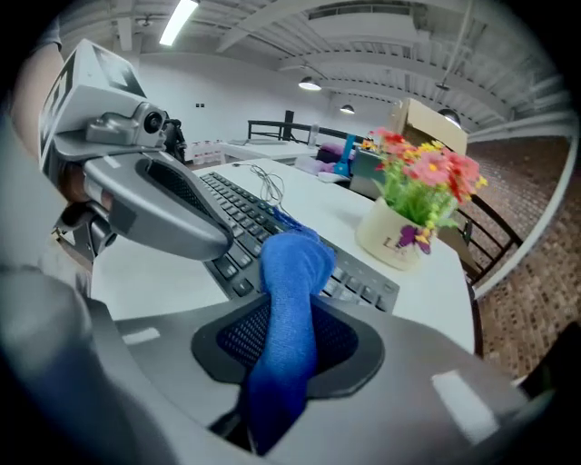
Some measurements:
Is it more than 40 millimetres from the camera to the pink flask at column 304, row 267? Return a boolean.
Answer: Pink flask not visible
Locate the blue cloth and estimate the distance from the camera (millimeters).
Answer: column 292, row 264, 106 millimetres
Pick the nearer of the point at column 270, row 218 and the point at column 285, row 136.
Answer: The point at column 270, row 218
